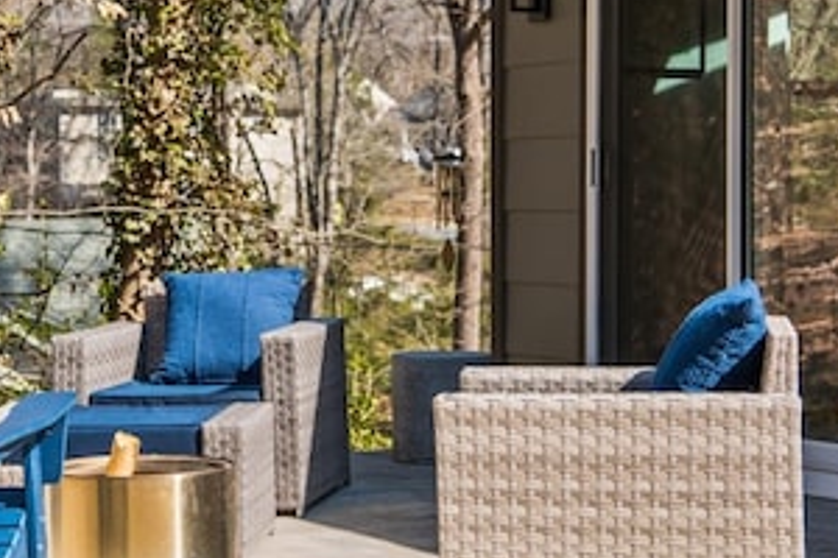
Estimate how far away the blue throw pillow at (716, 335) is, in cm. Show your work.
Edges: (666, 345), (765, 345)
Actual span: about 21.8 cm
Span in the image = 765 - 666 = 99 px
Focal length: about 2070 px
Distance = focal length * actual span / span in the image = 2070 * 21.8 / 99 = 455.8 cm
